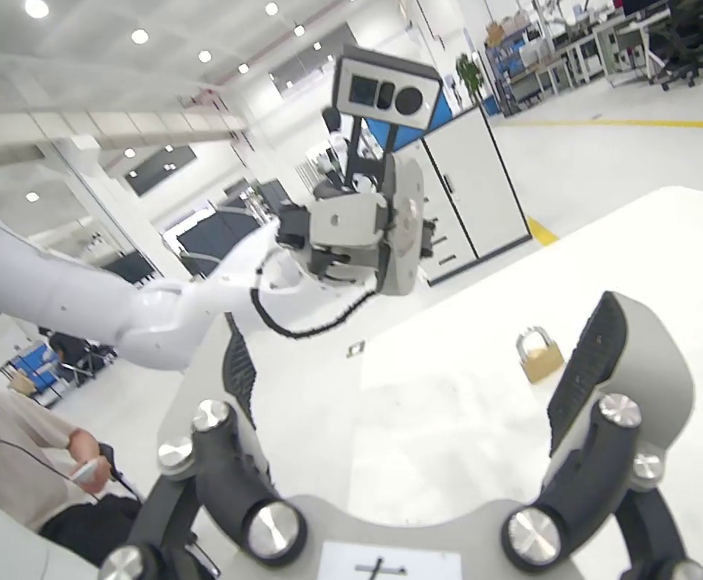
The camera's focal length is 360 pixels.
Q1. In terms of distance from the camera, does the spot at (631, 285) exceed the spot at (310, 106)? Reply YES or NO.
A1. NO.

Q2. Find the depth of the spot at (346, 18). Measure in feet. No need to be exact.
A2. About 19ft.

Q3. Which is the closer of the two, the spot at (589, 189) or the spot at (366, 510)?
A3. The spot at (366, 510).

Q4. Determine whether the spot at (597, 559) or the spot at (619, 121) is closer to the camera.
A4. The spot at (597, 559).

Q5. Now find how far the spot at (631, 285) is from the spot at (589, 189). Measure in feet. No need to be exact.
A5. About 8ft.

